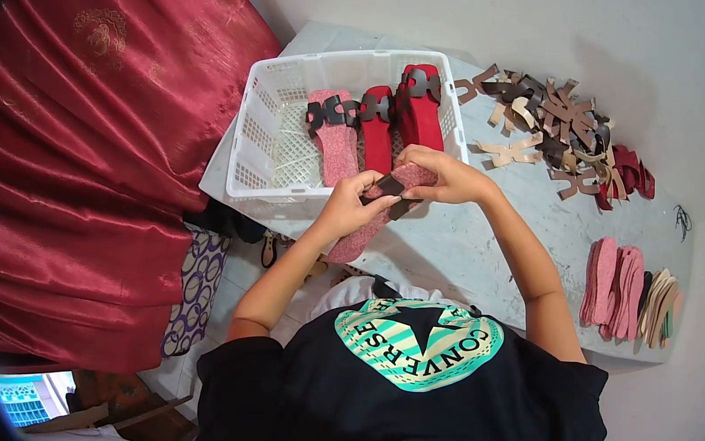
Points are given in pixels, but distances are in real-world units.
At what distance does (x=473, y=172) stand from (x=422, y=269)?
1.082ft

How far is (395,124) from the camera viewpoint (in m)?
0.629

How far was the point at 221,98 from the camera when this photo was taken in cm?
72.6

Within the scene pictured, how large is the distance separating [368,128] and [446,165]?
34.4 cm

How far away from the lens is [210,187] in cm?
67.8

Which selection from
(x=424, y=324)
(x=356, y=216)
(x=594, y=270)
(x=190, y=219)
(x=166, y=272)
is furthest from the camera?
(x=190, y=219)

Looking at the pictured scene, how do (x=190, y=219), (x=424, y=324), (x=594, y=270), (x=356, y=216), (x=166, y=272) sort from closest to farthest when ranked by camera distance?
(x=424, y=324), (x=356, y=216), (x=594, y=270), (x=166, y=272), (x=190, y=219)

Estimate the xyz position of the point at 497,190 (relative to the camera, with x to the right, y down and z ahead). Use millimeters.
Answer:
(186, -37, 314)

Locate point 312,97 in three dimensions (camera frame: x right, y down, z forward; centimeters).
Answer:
(-10.0, -29.4, 60.3)

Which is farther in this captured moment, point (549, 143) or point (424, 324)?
point (549, 143)

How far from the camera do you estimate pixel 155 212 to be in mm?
841

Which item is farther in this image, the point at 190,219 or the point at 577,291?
the point at 190,219

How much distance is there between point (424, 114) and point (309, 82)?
0.314 meters

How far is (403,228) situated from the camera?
2.026 ft

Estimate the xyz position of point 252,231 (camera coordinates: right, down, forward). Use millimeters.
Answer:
(-532, 61, 1376)

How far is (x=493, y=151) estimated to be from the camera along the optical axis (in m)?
0.624

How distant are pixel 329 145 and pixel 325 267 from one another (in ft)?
2.751

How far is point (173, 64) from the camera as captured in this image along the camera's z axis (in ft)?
1.792

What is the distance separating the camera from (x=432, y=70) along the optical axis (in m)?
0.519

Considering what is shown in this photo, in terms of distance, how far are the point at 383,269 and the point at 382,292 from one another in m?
0.180

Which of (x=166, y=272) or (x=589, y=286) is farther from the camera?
(x=166, y=272)

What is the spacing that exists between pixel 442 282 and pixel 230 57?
89.9 cm

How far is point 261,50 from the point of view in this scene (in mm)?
777
